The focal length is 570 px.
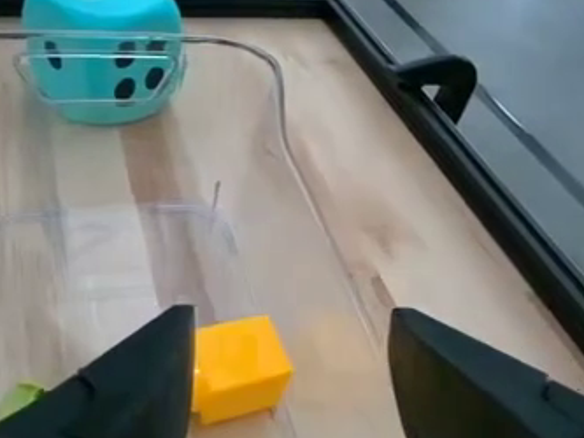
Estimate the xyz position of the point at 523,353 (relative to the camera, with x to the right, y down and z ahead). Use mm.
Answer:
(127, 74, 326)

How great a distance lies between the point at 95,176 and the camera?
35.1 cm

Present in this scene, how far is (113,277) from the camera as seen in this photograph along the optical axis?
0.299 meters

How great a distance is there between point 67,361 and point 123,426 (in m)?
0.220

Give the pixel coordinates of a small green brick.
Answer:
(21,402)

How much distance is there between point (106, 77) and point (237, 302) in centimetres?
17.3

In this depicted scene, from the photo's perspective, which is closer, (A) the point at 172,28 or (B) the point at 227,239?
(B) the point at 227,239

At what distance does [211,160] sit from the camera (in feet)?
1.268

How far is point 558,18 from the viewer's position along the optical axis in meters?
3.348

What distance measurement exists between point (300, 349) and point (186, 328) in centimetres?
20.8

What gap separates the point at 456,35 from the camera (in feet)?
9.613

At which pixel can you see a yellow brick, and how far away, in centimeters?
[241,368], 23.9 centimeters

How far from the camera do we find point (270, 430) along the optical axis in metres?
0.258

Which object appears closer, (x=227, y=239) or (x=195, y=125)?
(x=227, y=239)

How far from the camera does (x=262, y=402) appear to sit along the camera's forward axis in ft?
0.819

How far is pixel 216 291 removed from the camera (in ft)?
1.012

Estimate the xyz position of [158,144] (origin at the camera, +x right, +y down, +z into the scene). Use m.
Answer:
(-0.092, -0.051, 0.387)

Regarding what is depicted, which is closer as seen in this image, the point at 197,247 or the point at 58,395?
the point at 58,395

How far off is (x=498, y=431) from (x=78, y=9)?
0.347 meters
